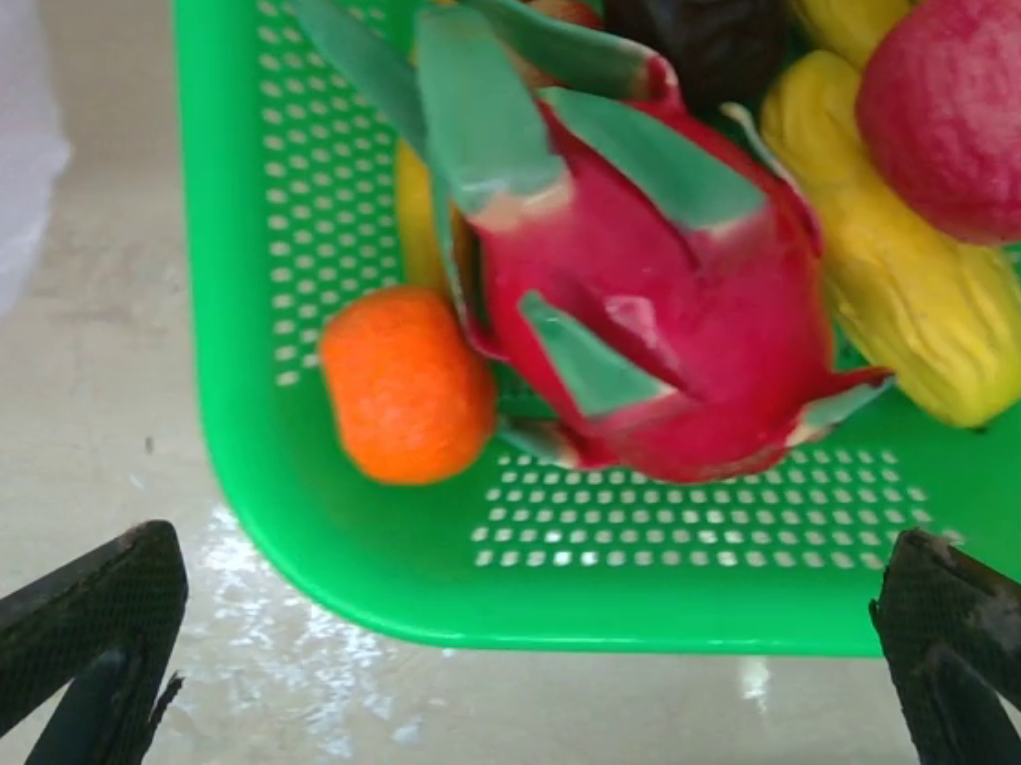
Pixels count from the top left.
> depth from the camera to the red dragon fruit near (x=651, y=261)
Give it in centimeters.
Roughly 17.1 cm.
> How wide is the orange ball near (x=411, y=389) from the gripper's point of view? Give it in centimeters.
Roughly 4.4 cm.
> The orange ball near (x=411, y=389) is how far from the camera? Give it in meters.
Roughly 0.191 m.
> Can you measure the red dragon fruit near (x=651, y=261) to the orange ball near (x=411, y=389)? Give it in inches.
Roughly 2.8 in.
